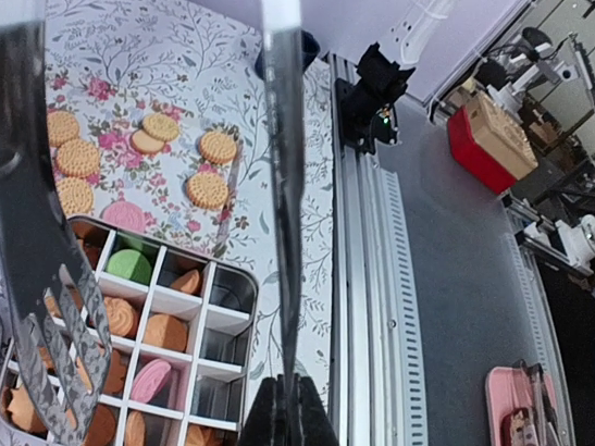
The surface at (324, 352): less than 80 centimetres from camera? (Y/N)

Y

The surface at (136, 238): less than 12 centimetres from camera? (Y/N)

N

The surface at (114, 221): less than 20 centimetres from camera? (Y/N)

N

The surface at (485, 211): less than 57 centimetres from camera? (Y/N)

N

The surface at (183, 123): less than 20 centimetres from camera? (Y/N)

N

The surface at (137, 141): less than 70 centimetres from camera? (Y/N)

Y

